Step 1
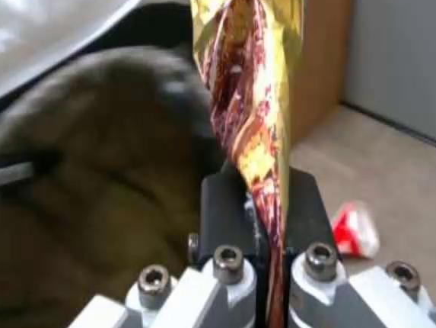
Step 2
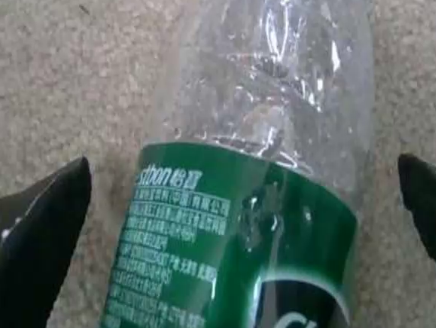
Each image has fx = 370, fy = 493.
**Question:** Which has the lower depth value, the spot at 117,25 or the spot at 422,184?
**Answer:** the spot at 422,184

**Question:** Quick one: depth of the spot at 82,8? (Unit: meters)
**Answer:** 0.136 m

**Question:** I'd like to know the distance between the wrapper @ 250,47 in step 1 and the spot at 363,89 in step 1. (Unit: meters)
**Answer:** 1.200 m

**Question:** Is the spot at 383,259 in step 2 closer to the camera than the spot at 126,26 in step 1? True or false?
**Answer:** true

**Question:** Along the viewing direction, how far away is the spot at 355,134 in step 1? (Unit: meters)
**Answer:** 1.134 m

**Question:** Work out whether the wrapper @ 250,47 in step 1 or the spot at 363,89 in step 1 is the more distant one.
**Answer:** the spot at 363,89 in step 1

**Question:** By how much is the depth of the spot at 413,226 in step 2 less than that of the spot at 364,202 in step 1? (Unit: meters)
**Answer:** 0.812 m

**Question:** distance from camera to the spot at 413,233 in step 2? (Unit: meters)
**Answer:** 0.124 m

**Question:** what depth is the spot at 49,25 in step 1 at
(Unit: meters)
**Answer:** 0.821 m

